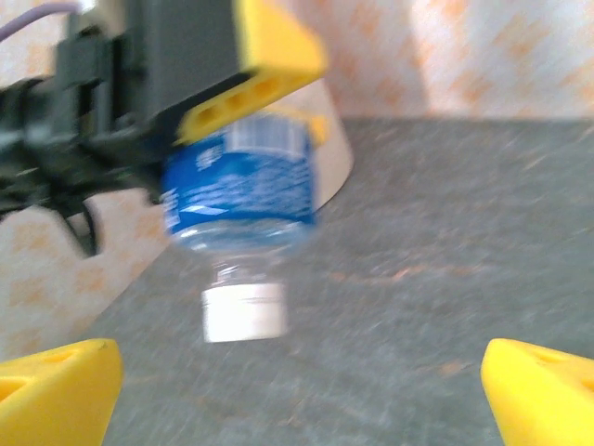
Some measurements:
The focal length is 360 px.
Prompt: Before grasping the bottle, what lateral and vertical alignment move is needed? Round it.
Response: 2 centimeters to the left and 2 centimeters up

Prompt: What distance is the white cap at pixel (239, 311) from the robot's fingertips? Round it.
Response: 5 centimeters

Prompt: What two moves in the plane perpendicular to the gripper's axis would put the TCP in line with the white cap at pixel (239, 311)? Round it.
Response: 2 centimeters to the left and 2 centimeters down

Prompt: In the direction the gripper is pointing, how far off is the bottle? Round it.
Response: 5 centimeters

